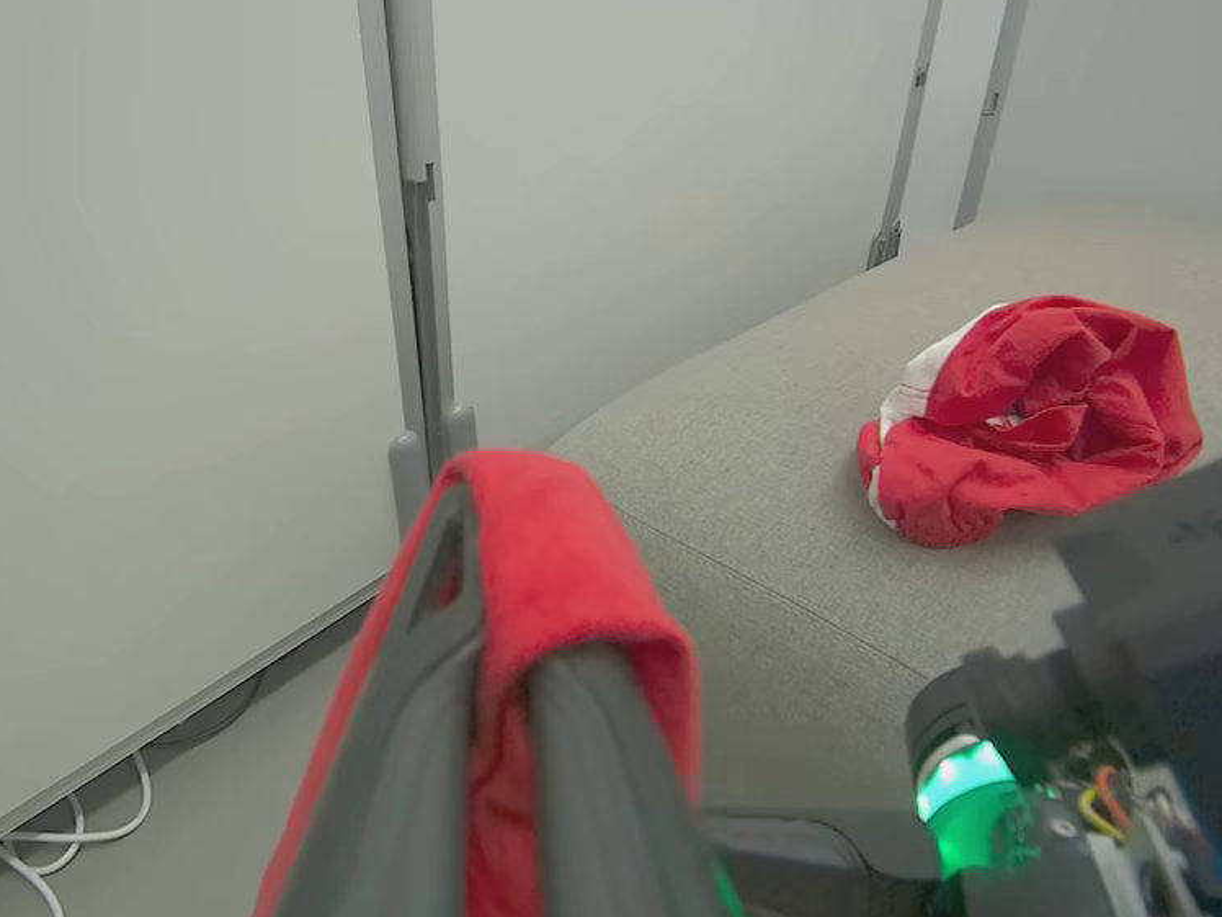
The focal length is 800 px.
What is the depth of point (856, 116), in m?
1.272
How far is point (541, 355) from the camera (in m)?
0.942
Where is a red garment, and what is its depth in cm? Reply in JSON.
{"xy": [1036, 422], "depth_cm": 44.7}
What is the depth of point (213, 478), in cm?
68.0
